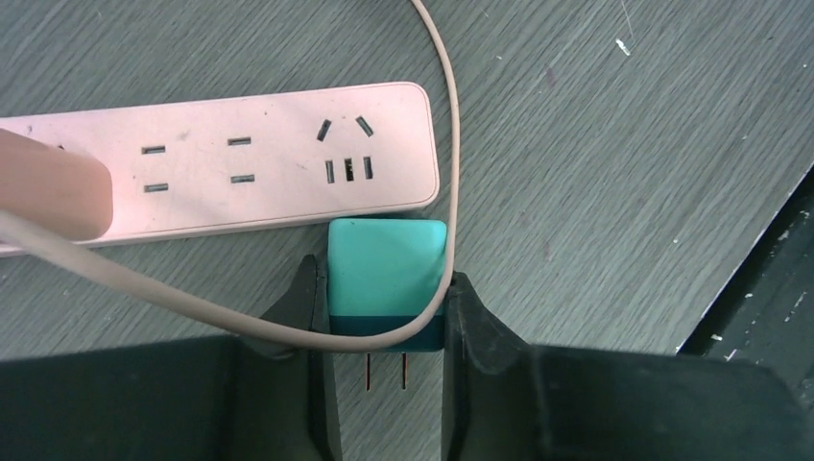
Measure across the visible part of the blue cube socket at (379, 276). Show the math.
True size ≈ 3.6 cm
Edge pixels: (328, 276), (439, 278)
Size in the image = √((439 - 328)² + (278 - 276)²) = 111 px
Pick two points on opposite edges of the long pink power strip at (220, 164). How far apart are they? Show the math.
True size ≈ 4.4 cm
Edge pixels: (215, 100), (227, 232)
Size in the image = √((227 - 215)² + (232 - 100)²) = 133 px
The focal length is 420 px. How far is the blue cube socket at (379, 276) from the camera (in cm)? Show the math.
Depth = focal length × true size / size in the image = 420 × 3.6 / 111 = 13.6 cm
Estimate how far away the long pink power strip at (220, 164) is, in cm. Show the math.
Depth = focal length × true size / size in the image = 420 × 4.4 / 133 = 13.9 cm
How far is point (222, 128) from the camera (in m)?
0.138
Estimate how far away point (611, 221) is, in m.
0.172
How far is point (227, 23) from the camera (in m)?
0.168
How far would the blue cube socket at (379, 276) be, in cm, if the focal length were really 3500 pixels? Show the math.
Depth = focal length × true size / size in the image = 3500 × 3.6 / 111 = 113.5 cm
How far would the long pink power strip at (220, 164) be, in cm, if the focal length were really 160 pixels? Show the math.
Depth = focal length × true size / size in the image = 160 × 4.4 / 133 = 5.3 cm
